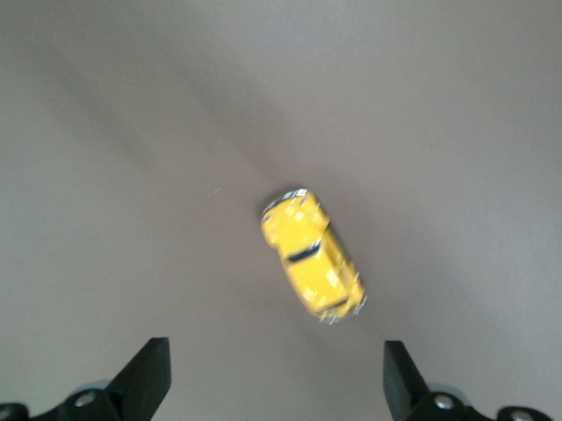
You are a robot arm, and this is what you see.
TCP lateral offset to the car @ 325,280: Right by 2.8 cm
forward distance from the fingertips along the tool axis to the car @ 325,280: 11.0 cm
